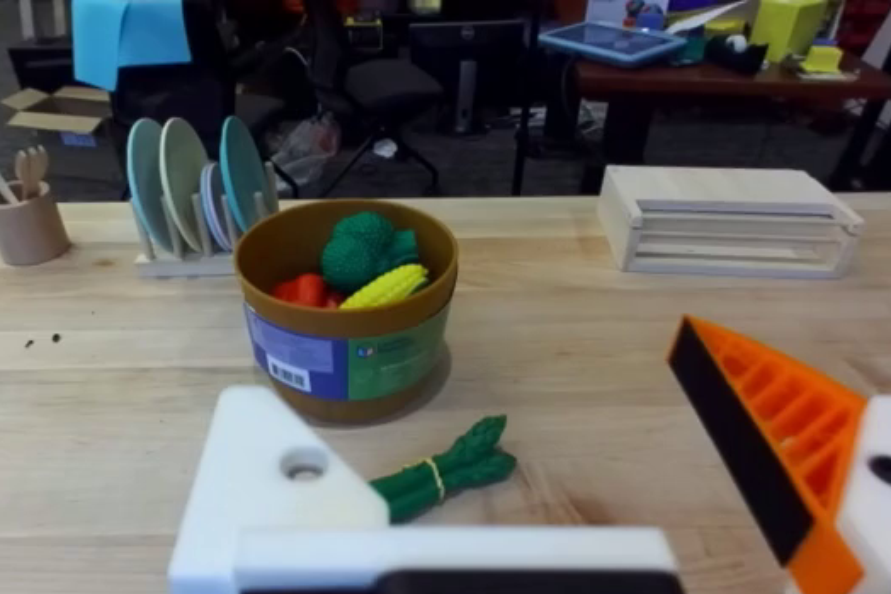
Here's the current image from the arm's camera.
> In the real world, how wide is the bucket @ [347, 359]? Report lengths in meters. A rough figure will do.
Something like 0.12 meters.
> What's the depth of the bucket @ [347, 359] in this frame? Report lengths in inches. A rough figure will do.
14 inches, roughly.
